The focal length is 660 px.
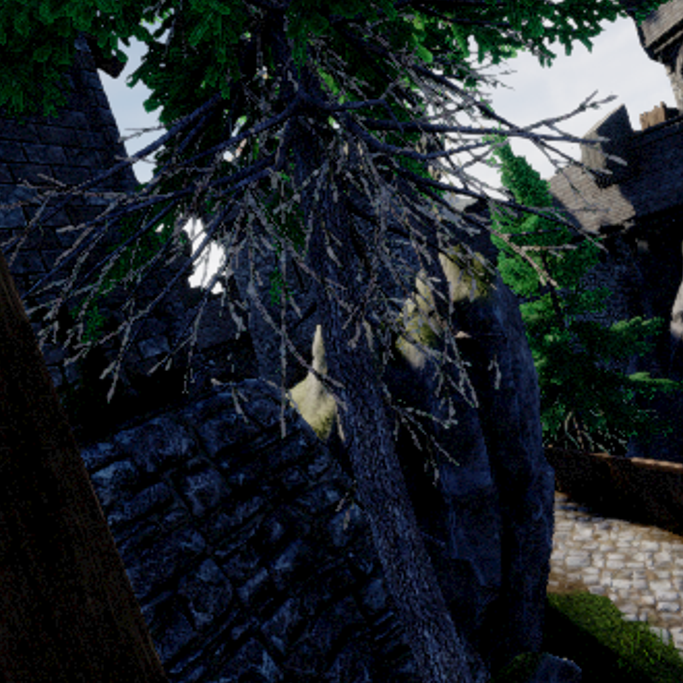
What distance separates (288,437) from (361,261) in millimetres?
2872

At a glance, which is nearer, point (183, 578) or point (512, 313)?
point (183, 578)

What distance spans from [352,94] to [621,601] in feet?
36.6

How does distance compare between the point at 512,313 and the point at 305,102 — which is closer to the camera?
the point at 305,102

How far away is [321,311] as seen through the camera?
12.7 ft

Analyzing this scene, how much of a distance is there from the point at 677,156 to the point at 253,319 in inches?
923

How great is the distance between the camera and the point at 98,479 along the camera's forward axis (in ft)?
17.8

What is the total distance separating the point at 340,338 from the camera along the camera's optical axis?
12.5ft

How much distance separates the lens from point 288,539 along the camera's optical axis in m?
6.70

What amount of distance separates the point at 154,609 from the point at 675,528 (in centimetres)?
1286

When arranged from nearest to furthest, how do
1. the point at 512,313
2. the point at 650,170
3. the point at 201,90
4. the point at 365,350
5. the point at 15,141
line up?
the point at 365,350, the point at 201,90, the point at 15,141, the point at 512,313, the point at 650,170

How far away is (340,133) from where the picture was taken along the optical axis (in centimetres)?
355

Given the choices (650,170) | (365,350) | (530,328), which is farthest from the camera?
(650,170)

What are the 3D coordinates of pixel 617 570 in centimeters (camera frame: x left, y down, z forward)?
(-581, 480, 1318)

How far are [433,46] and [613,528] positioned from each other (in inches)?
446

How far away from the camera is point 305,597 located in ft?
21.3

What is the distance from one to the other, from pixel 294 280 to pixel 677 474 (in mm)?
24974

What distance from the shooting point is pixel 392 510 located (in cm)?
379

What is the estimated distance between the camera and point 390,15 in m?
3.09

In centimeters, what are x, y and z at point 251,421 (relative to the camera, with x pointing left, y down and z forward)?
(86, 81, 684)

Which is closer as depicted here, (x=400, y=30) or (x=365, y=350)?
(x=365, y=350)

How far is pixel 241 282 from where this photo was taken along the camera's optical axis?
1466 inches

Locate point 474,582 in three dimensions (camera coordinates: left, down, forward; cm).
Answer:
(-154, 274, 736)
